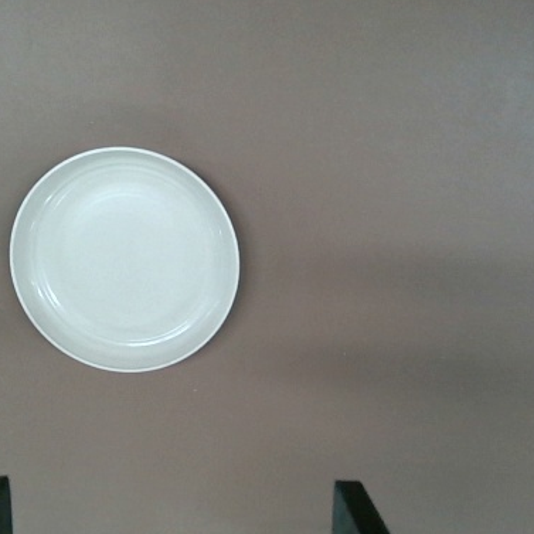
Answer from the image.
object width the beige plate (meters): 0.20
lens-to-beige plate distance (meters): 0.49
